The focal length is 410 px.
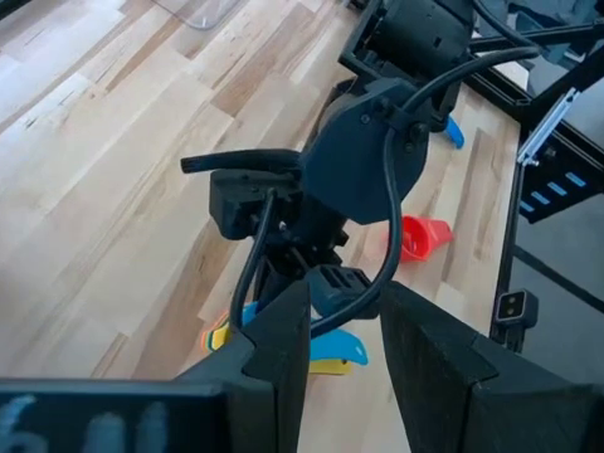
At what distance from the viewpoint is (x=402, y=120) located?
207mm

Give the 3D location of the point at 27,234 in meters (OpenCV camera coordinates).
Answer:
(-0.264, 0.008, 0.396)

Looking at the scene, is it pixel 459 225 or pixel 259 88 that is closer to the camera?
pixel 259 88

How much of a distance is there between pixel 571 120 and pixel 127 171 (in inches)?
114.65

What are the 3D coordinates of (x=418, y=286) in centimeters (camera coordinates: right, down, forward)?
(15.7, 8.1, 54.5)

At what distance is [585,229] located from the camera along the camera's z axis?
7.059 ft

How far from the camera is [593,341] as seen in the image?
1.842 metres

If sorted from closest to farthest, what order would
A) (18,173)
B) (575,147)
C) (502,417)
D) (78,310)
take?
(502,417), (78,310), (18,173), (575,147)

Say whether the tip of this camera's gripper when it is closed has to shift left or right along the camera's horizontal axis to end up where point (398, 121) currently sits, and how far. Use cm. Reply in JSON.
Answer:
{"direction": "right", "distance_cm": 3.6}

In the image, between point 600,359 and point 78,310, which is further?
point 600,359

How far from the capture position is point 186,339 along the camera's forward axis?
41.2 centimetres

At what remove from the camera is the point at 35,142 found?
43.3 centimetres

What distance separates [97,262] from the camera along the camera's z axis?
410 millimetres

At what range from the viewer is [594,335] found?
1.861 m

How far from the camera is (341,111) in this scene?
20.7cm

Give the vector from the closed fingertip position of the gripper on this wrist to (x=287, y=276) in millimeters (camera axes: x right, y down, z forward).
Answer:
(-23, 16, 187)

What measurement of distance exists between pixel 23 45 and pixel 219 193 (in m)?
0.374

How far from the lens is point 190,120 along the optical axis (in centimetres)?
51.5

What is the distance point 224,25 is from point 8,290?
0.446 metres

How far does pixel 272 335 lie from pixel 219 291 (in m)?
0.383

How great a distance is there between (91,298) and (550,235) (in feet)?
7.167

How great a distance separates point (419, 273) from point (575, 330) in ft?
5.679

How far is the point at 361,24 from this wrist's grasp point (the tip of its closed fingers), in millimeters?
210

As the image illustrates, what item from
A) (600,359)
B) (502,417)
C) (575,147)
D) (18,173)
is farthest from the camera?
(600,359)

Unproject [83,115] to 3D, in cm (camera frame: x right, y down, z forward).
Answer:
(-24.6, -12.6, 46.5)

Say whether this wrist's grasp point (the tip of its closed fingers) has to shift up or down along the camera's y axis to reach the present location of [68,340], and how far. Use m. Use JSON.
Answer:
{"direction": "down", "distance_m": 0.084}

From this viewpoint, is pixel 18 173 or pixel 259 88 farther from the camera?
pixel 259 88
